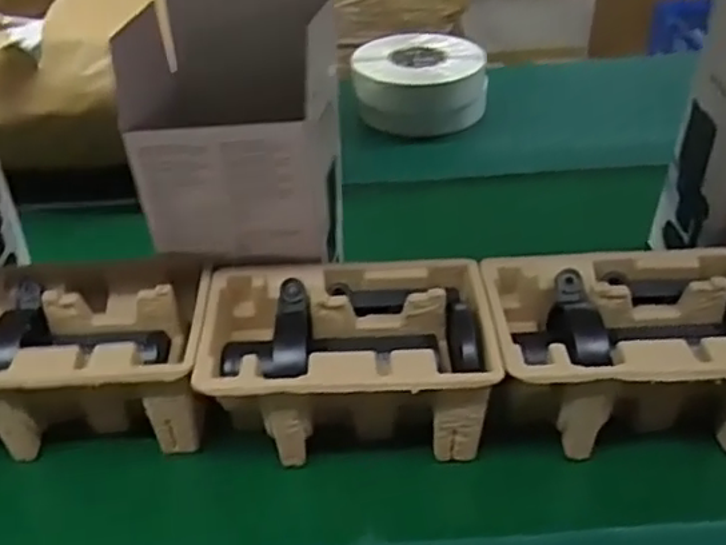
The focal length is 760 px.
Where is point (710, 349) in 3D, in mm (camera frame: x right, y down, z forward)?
(249, 55, 554)

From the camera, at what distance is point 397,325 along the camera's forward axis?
2.080ft

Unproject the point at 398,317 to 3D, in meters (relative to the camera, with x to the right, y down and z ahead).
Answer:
(0.029, 0.037, 0.636)

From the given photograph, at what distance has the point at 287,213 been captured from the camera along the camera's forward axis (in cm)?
64.9

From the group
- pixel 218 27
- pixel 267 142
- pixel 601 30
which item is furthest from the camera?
pixel 601 30

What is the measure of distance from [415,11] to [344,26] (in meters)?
0.194

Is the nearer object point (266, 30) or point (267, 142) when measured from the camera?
point (267, 142)

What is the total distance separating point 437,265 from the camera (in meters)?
0.650

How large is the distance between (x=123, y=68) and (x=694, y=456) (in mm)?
551

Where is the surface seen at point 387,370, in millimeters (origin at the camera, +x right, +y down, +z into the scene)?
(18, 71, 548)

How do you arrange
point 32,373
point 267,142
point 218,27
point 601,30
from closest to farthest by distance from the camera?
point 32,373, point 267,142, point 218,27, point 601,30

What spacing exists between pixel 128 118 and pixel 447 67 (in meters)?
0.531

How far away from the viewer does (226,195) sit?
2.093ft

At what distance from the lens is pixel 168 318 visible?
639 millimetres

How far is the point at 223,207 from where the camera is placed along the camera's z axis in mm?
644

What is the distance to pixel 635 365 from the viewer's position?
1.798ft

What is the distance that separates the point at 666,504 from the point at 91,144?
70.2 centimetres

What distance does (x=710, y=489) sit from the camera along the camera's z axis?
0.628 metres

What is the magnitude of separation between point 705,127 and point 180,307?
0.492m

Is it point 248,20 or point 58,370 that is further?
point 248,20

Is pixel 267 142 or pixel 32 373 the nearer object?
pixel 32 373

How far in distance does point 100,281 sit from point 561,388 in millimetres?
394

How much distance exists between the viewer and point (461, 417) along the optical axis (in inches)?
22.73
